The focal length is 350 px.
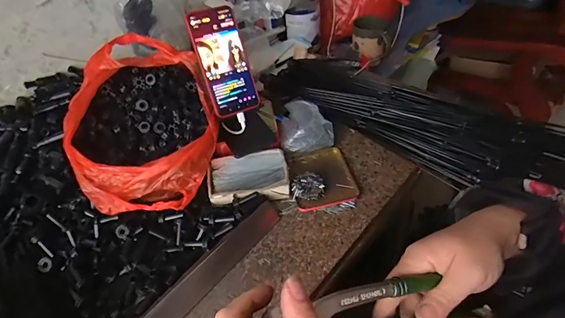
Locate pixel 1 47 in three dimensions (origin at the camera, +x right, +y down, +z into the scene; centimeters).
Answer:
(-51.2, -20.2, 63.8)

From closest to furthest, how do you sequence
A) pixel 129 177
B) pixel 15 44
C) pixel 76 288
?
pixel 76 288 < pixel 129 177 < pixel 15 44

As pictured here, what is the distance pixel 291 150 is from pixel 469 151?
0.288 m

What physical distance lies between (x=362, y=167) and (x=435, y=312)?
0.368 metres

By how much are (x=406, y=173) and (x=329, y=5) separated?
559 millimetres

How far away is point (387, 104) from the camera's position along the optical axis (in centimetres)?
62.5

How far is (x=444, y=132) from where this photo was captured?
57.4 centimetres

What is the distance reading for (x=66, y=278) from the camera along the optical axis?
0.462 meters

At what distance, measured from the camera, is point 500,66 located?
138.3 cm

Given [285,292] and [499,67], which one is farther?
[499,67]

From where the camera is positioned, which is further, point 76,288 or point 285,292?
point 76,288

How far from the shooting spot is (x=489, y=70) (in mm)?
1420

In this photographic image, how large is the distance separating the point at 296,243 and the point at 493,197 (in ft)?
0.895

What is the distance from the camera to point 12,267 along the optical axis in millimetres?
441

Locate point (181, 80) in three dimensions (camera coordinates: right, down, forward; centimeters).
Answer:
(-17.5, -13.6, 60.8)

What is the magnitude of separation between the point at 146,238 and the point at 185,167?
118mm

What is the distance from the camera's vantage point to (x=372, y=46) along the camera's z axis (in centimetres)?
88.4

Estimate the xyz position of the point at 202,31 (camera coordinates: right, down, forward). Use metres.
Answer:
(-0.124, -0.197, 0.539)

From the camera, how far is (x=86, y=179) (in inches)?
20.44

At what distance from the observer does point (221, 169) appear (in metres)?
0.590

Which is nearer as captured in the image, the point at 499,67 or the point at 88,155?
the point at 88,155

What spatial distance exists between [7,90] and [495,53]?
1456 millimetres

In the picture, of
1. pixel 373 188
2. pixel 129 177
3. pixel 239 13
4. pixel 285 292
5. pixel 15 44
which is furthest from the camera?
pixel 239 13
